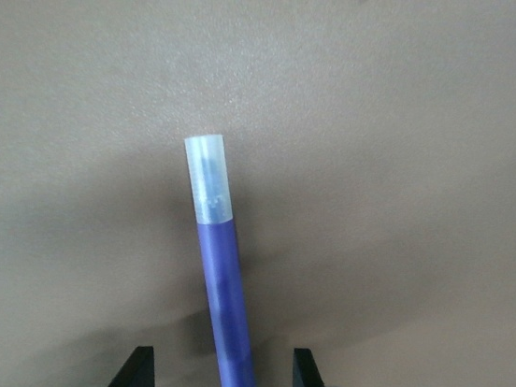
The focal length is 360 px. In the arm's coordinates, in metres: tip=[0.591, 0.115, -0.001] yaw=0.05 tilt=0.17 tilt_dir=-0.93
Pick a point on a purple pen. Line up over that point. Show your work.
Purple pen: pixel (207, 161)
Spot straight below the gripper: (223, 365)
Error right in the picture ≈ -0.003 m
Error up in the picture ≈ 0.091 m
Picture right, in the arm's axes = (cos(yaw), sin(yaw)) = (cos(0.05), sin(0.05)) = (0.999, 0.050)
Picture up, in the arm's axes = (-sin(yaw), cos(yaw)) = (-0.050, 0.999)
Move = error right · picture right + error up · picture up = -0.003 · (0.999, 0.050) + 0.091 · (-0.050, 0.999) = (-0.008, 0.091) m
New position = tip + move = (0.591, 0.115) + (-0.008, 0.091) = (0.583, 0.206) m
Distance to move = √((-0.008)² + 0.091²) = 0.091 m
Lined up before the move (within 0.02 m)? 0.091 ≥ 0.02, so no
